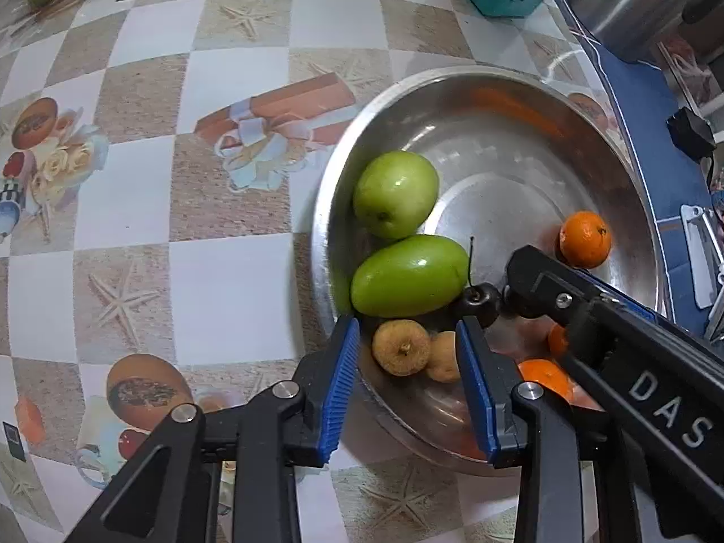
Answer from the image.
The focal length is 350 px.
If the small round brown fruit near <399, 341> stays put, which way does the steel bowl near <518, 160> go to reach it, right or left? left
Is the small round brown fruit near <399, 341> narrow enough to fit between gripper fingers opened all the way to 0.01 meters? No
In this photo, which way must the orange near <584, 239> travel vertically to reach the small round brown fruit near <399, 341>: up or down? down
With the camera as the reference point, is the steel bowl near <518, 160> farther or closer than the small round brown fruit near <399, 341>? farther
